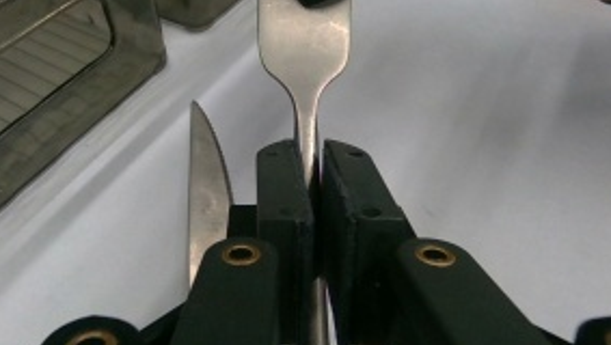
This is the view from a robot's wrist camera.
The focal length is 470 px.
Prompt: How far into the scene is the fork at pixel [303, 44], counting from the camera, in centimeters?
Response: Roughly 10.7cm from the viewpoint.

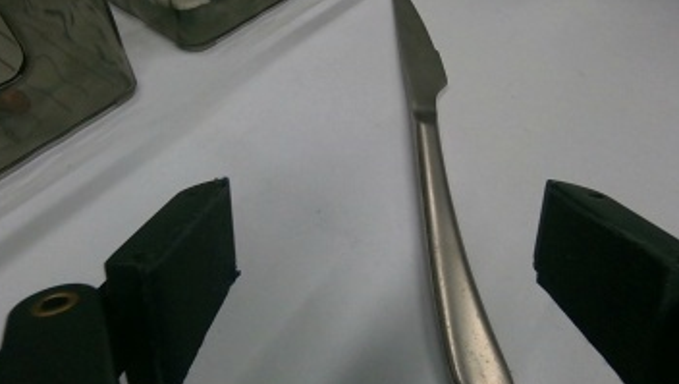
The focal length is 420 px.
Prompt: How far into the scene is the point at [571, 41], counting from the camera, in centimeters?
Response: Roughly 23.4cm from the viewpoint.

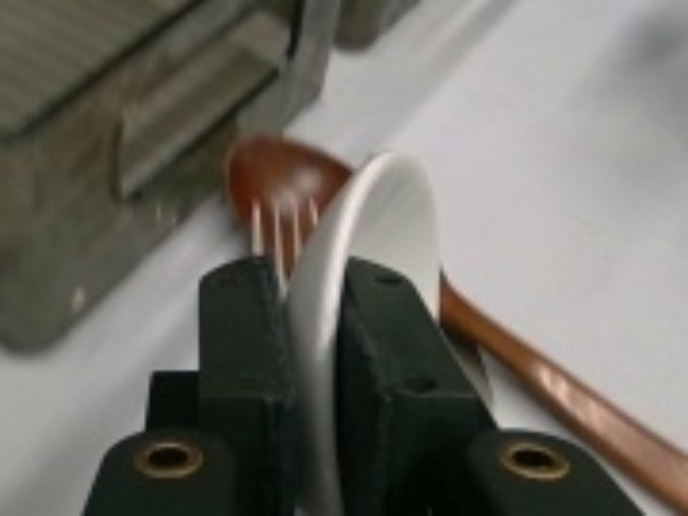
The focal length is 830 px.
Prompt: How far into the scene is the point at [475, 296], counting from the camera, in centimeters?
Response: Roughly 25.3cm from the viewpoint.

